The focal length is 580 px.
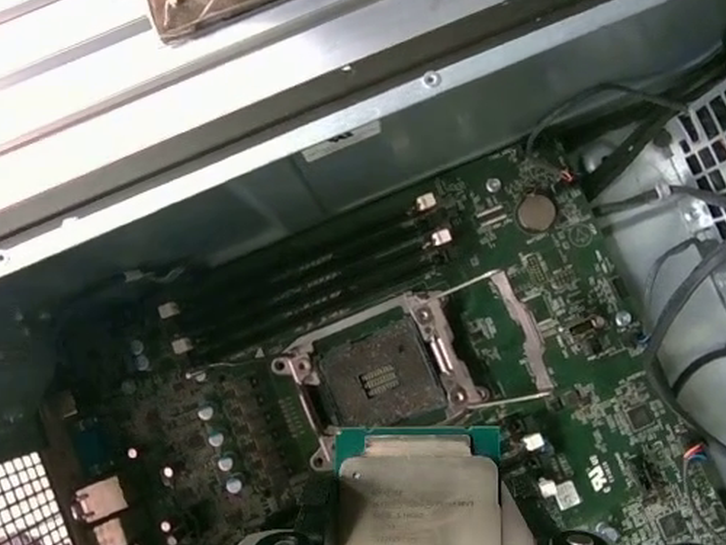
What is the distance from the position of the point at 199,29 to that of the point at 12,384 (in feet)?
0.753

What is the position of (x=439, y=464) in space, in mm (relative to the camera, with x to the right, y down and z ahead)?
(21, 51, 153)

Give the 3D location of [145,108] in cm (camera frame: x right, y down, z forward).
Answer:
(-13.3, -10.0, 35.7)

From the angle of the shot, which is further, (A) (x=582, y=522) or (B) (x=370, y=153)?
(A) (x=582, y=522)

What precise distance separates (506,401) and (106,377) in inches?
8.60

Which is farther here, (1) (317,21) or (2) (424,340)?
(1) (317,21)

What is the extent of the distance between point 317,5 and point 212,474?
281 mm

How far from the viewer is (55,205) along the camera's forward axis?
0.569ft

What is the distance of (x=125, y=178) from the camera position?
0.172 metres

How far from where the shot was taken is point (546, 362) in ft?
1.008

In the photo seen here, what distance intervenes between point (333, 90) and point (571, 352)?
0.207 metres

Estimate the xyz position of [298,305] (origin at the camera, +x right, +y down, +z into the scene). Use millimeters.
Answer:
(-35, 18, 316)

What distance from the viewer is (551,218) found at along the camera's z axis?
0.308 metres

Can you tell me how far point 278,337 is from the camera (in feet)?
1.038

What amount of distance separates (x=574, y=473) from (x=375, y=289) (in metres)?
0.145

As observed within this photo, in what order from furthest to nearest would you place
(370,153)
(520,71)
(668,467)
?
(668,467) → (370,153) → (520,71)

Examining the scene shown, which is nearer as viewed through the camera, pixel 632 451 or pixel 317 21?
pixel 632 451

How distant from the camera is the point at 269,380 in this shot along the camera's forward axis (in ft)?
1.033

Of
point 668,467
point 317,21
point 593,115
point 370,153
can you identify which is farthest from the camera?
point 317,21

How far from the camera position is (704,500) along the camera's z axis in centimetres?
29.6

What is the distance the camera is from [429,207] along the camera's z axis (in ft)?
0.997

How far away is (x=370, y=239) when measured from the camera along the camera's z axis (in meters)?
0.317

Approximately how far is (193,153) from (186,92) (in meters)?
0.207
